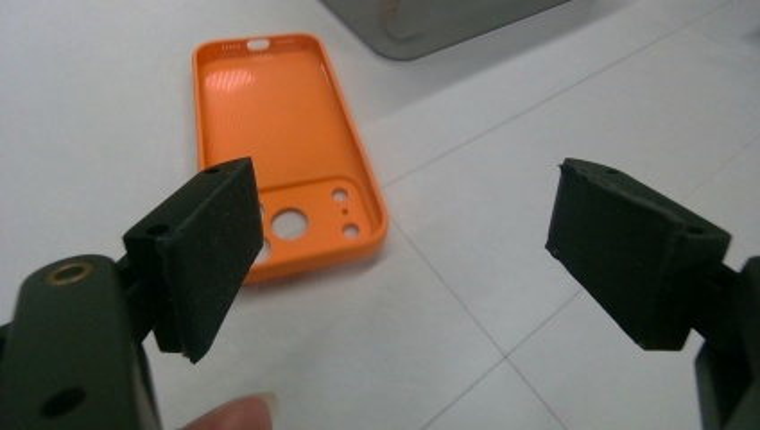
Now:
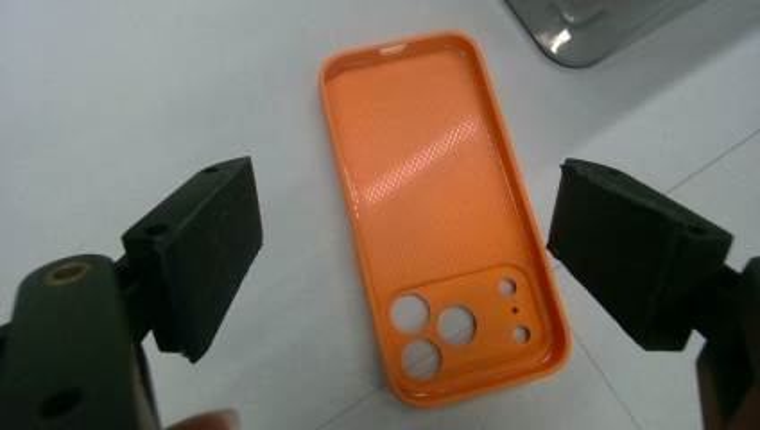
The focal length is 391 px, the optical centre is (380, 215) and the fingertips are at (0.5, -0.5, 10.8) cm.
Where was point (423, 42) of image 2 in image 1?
[283, 39]
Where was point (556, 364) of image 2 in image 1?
[375, 243]
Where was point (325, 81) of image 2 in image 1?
[197, 59]
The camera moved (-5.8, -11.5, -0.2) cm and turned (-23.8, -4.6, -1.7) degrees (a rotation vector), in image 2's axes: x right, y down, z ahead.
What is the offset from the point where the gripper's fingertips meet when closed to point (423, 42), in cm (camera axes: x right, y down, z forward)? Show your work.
Same point in image 1: (283, 39)
Lens distortion: small
Corrected for the turn = (283, 39) rotated by (23.8, 4.6, 1.7) degrees = (298, -216)
Disparity in y = -216 - 42 = -258 px
Pixels from centre = -216 - 215 = -431 px
Depth = (focal length * move down - pixels from centre * move ahead) / disparity = (391 * (-11.5) - (-431) * (-0.2)) / (-258) = (-4496.5 - 86.2) / (-258) = -4582.7 / (-258) = 17.8 cm
Right of the camera = (x - centre x) * depth / focal length = (423 - 380) * 17.8 / 391 = 2.0 cm
Down from the camera = (y - centre y) * depth / focal length = (42 - 215) * 17.8 / 391 = -7.9 cm
Offset = (right, down, depth) - fingertips = (2.0, -7.9, 17.8) - (0.5, -0.5, 10.8) = (1.5, -7.4, 7.0) cm
If I closed now, would that point be between the fingertips? no
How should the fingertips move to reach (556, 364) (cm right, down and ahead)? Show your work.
Same point in image 1: (375, 243)
Lens distortion: small
Corrected for the turn = (375, 243) rotated by (23.8, 4.6, 1.7) degrees = (409, 75)
Disparity in y = 75 - 364 = -289 px
Pixels from centre = 75 - 215 = -140 px
Depth = (focal length * move down - pixels from centre * move ahead) / disparity = (391 * (-11.5) - (-140) * (-0.2)) / (-289) = (-4496.5 - 28) / (-289) = -4524.5 / (-289) = 15.7 cm
Right of the camera ~ 7.2 cm
Down from the camera ~ 6.1 cm
Offset = (right, down, depth) - fingertips = (7.2, 6.1, 15.7) - (0.5, -0.5, 10.8) = (6.7, 6.6, 4.9) cm
If I closed now, would that point be between the fingertips? no
